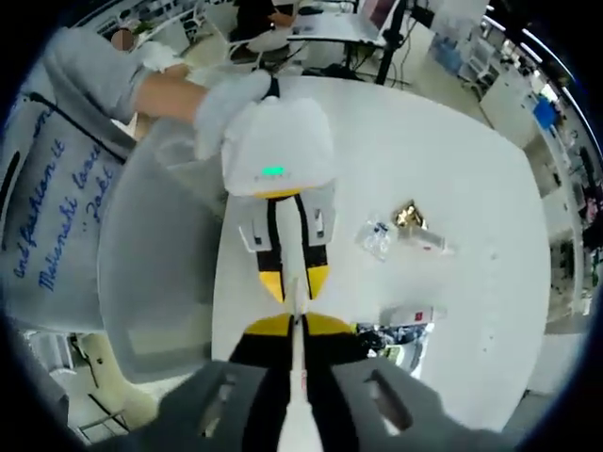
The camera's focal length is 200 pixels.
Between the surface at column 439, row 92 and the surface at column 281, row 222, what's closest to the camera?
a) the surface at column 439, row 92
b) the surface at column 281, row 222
b
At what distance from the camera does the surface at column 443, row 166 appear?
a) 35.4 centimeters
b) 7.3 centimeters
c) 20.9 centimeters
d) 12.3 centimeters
a
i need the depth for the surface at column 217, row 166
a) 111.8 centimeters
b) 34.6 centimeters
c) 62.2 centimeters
b
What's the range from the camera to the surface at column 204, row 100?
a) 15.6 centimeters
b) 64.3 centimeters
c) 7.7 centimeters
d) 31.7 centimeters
c
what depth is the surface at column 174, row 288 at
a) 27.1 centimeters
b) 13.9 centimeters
a
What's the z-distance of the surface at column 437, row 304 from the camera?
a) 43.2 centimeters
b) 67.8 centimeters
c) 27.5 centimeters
c
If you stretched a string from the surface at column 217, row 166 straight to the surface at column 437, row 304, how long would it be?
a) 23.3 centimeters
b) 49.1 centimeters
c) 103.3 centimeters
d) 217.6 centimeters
b
